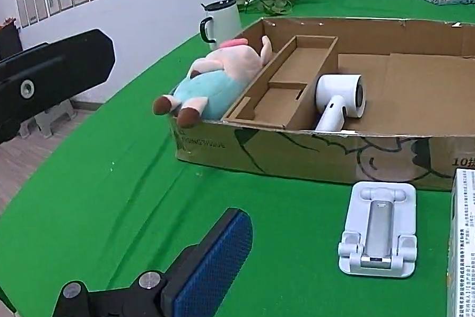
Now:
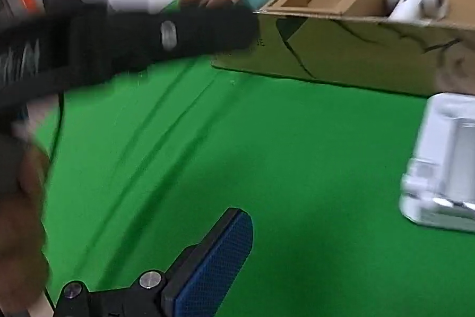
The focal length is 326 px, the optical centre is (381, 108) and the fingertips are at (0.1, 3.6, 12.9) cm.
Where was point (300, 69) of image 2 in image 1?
[253, 166]
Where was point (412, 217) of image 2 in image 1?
[345, 271]
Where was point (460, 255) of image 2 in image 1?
[381, 293]
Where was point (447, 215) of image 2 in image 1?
[369, 267]
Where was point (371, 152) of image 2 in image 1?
[314, 228]
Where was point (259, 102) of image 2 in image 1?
[224, 192]
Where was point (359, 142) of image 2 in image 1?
[304, 221]
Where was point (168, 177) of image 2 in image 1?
[157, 255]
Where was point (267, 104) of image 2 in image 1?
[230, 193]
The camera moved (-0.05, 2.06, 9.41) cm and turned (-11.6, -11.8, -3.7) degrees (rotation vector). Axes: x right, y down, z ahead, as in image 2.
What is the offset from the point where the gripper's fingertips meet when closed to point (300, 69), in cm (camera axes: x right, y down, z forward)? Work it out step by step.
In image 1: (253, 166)
Lens distortion: too large to triangulate
Depth ≈ 29.6 cm
Right of the camera ≈ -7.5 cm
Down from the camera ≈ -3.7 cm
Offset = (right, down, depth) − fingertips = (-7.5, -3.7, 29.6) − (0.1, 3.6, 12.9) = (-7.6, -7.3, 16.7) cm
Between the fingers? no
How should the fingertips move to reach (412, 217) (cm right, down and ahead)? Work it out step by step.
In image 1: (345, 271)
Lens distortion: too large to triangulate
Depth ≈ 18.4 cm
Right of the camera ≈ 1.8 cm
Down from the camera ≈ 6.4 cm
Offset = (right, down, depth) − fingertips = (1.8, 6.4, 18.4) − (0.1, 3.6, 12.9) = (1.7, 2.8, 5.5) cm
Between the fingers? no
